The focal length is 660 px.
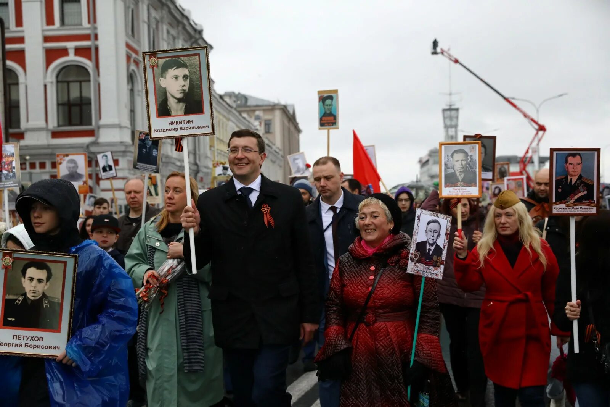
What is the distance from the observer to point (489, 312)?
4.90m

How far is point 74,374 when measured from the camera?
323 centimetres

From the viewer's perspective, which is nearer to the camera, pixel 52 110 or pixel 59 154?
pixel 59 154

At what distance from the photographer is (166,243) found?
198 inches

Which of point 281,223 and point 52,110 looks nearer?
point 281,223

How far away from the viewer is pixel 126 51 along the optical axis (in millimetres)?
31703

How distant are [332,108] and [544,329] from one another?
7.36 metres

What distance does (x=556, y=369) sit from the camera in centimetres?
466

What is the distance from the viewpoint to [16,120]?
3194 cm

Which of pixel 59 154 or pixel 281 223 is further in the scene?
pixel 59 154

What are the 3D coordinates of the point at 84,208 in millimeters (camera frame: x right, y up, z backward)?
(-4452, -96, -13359)

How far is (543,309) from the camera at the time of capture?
190 inches

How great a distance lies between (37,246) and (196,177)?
145 ft

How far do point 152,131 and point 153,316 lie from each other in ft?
4.57

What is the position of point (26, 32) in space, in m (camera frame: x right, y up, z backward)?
(-12.92, 7.93, -30.80)

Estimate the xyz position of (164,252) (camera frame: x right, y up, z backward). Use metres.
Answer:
(-1.06, -0.37, -4.98)

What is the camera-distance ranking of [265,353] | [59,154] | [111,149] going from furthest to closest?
[111,149] → [59,154] → [265,353]

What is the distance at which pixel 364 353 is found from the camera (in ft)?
13.6

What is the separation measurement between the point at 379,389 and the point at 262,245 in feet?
3.88

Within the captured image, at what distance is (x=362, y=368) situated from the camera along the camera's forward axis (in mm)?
4152

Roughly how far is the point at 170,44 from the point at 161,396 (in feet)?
129

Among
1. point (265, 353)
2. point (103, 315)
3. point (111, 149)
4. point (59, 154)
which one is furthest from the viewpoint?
point (111, 149)

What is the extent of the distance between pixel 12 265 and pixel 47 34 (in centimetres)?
3103
